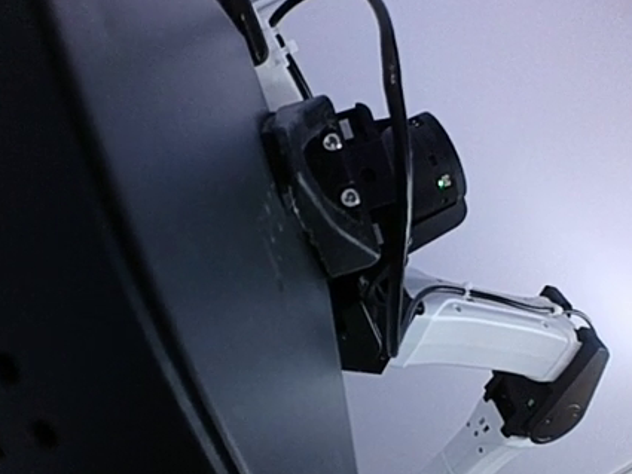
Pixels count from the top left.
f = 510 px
**Question:** Need depth of the spot at (568,440) from the camera. (Unit: inches) Digits only.
**Answer:** 29.9

**Question:** Need depth of the spot at (506,244) from the camera. (Unit: inches) Digits only.
**Answer:** 30.7

**Question:** Need depth of the spot at (530,247) from the camera. (Unit: inches) Digits only.
**Answer:** 30.6

**Question:** Need depth of the spot at (301,171) from the camera. (Unit: inches) Digits only.
**Answer:** 4.9

**Question:** Need depth of the spot at (402,338) from the camera. (Unit: inches) Digits only.
**Answer:** 12.8

**Question:** Need depth of the spot at (539,422) from the camera. (Unit: inches) Digits only.
**Answer:** 15.9

